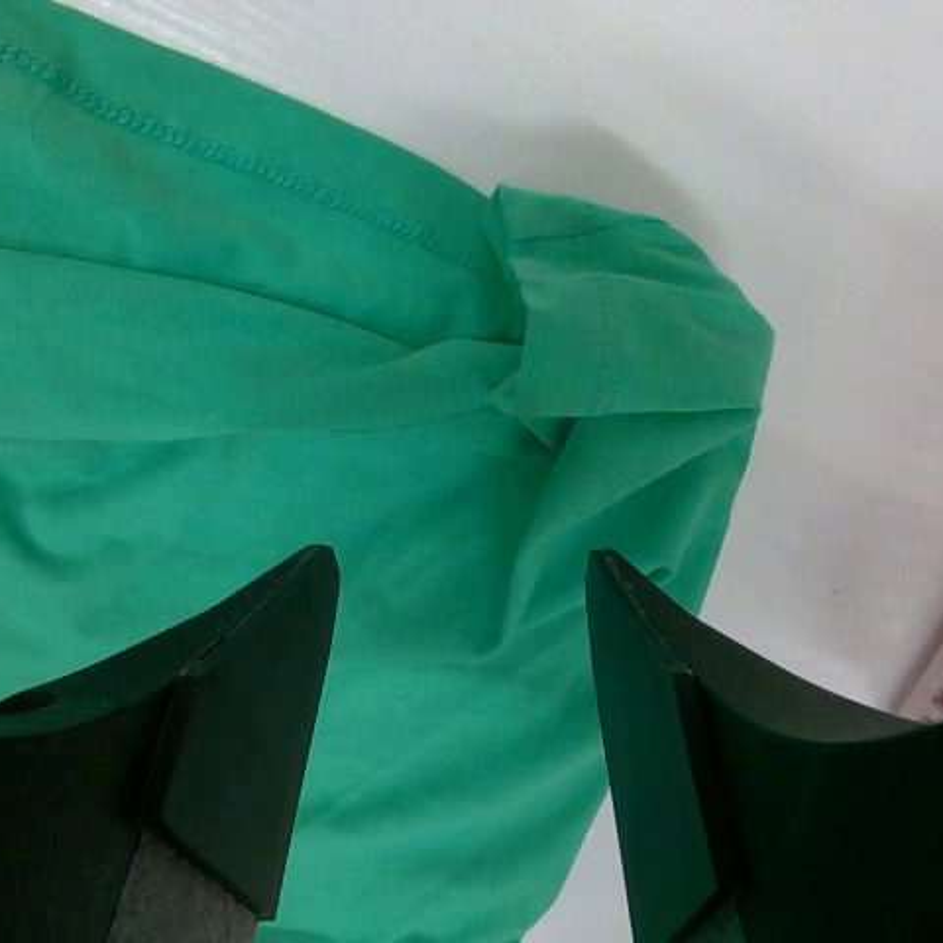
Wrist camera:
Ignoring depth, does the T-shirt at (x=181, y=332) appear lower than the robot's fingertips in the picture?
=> nope
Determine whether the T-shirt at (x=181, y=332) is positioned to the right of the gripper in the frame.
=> nope
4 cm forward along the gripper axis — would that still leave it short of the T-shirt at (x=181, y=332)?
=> yep
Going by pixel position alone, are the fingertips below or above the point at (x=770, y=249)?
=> below
